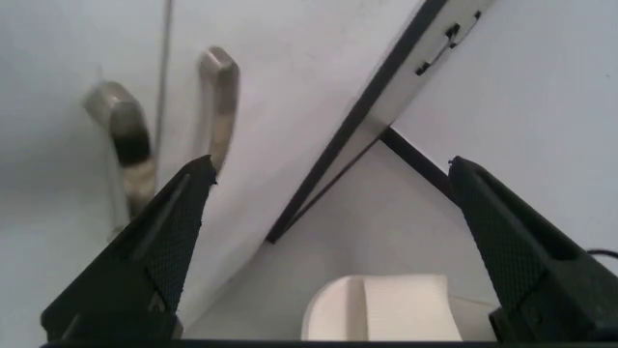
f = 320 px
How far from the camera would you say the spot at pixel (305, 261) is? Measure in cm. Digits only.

90.5

